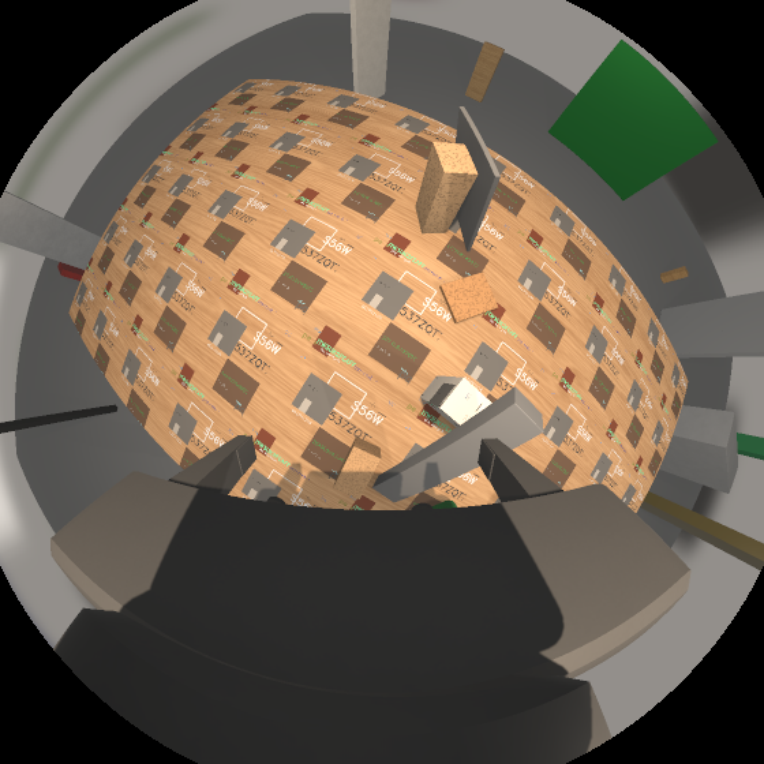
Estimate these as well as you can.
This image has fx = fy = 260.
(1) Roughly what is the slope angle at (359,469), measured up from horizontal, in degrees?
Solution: 0
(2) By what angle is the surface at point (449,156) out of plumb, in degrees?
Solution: 90
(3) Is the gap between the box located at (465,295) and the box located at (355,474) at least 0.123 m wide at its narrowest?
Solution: yep
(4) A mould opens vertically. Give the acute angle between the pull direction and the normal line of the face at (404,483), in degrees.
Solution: 42
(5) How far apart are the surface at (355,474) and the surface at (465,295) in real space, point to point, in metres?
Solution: 0.301
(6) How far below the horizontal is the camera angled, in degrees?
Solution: 87
